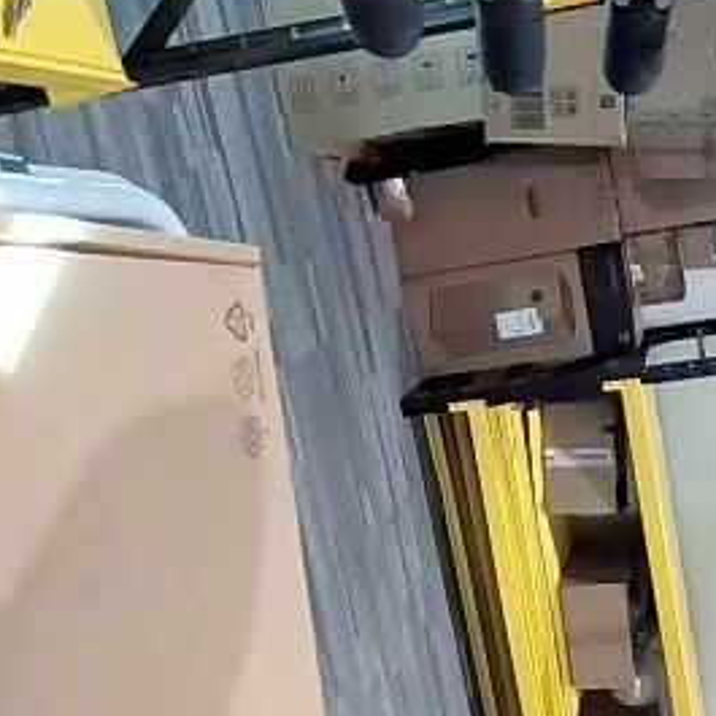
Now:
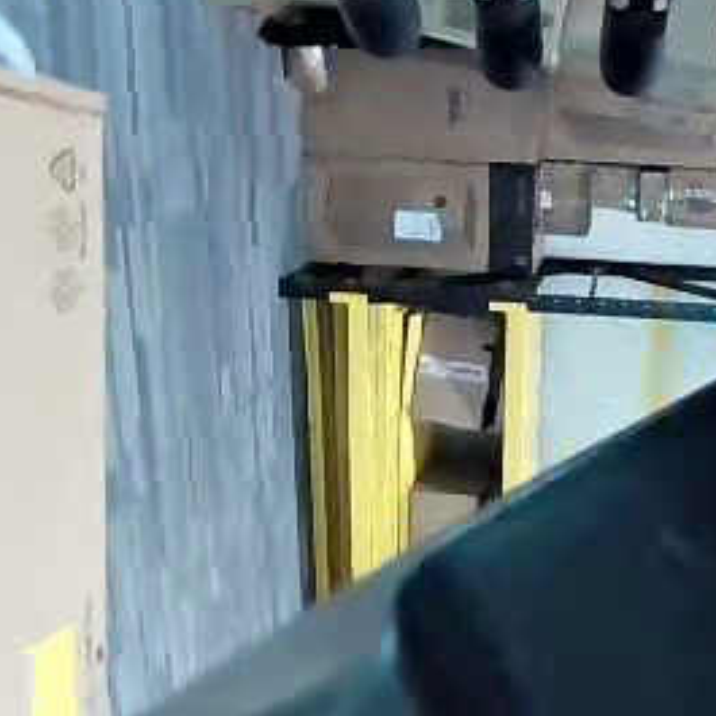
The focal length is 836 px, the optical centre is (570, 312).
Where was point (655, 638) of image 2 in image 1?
moved
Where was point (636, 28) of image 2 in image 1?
on the gripper
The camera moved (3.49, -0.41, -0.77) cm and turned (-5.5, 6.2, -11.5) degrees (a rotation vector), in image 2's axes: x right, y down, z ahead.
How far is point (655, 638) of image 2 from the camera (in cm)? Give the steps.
Same point in image 1: it moved, so can't triangulate
Depth ≈ 9.2 cm
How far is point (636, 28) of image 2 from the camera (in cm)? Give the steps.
Same point in image 1: it moves with the camera, so can't triangulate
Depth ≈ 17.1 cm
